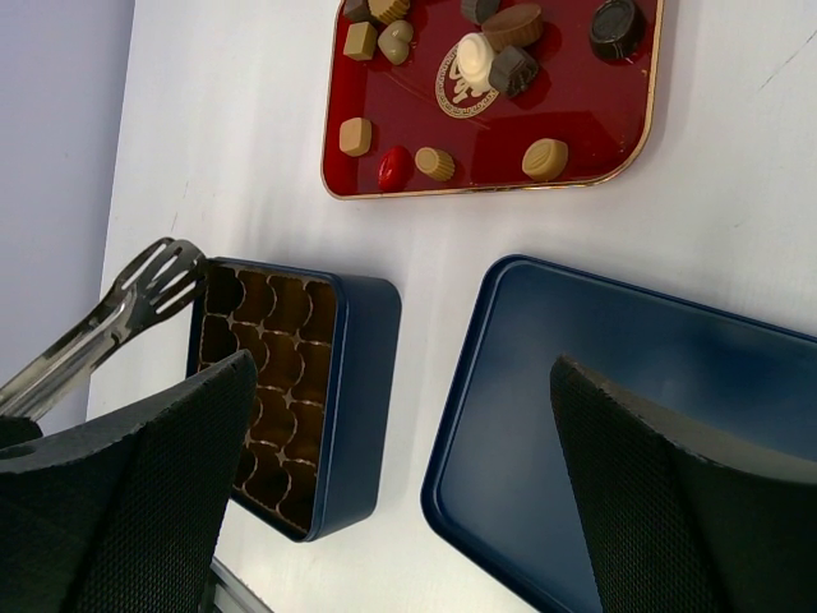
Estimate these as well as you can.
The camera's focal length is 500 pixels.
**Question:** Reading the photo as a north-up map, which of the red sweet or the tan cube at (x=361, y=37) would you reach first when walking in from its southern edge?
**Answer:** The red sweet.

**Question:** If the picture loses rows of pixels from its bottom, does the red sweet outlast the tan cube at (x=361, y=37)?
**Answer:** No.

